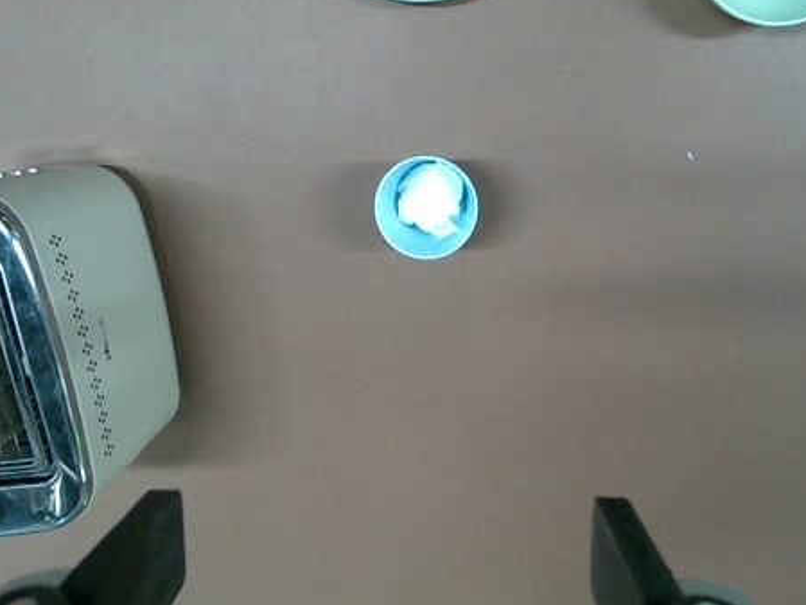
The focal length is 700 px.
From where the picture was taken, the toaster at (26, 271) is about 447 mm away.
Compared with the jaws, the toaster at (26, 271) is off to the left.
